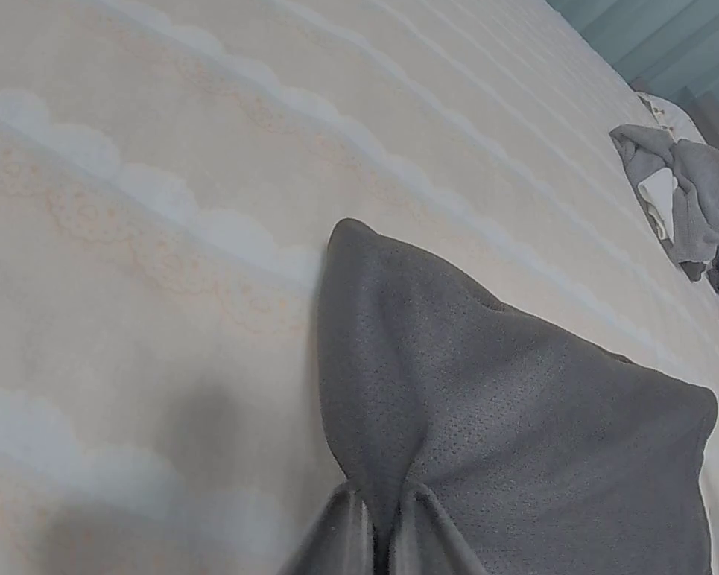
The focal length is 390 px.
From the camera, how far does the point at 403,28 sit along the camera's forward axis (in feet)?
0.814

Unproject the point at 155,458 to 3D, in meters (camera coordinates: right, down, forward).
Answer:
(-0.050, 0.041, 0.084)

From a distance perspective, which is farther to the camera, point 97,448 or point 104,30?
point 104,30

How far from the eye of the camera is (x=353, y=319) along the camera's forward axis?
0.391 feet

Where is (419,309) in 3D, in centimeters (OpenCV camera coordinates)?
(2.1, 0.8, 13.7)

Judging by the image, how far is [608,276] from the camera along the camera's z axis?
0.258m

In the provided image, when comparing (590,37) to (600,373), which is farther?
(590,37)

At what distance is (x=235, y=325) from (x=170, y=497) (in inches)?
1.94

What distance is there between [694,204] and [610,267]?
0.236 meters

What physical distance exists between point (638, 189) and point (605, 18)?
1.251m

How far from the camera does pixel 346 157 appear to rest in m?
0.161

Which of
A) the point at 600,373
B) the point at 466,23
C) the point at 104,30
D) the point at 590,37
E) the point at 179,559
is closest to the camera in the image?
the point at 179,559

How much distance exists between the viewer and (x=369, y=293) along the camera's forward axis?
127mm

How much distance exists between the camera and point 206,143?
128 millimetres

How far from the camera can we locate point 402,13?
0.854 ft

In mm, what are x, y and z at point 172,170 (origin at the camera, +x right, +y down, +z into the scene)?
(-61, -38, 117)

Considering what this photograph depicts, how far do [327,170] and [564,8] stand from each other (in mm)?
1563

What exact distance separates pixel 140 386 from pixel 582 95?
626mm

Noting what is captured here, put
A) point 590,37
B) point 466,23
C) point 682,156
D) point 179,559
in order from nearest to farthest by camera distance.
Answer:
point 179,559
point 466,23
point 682,156
point 590,37

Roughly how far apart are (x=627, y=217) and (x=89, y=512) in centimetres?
45.7

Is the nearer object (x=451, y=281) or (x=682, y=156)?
(x=451, y=281)

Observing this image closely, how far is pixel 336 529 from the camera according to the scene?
69mm

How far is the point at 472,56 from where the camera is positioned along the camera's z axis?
0.969ft
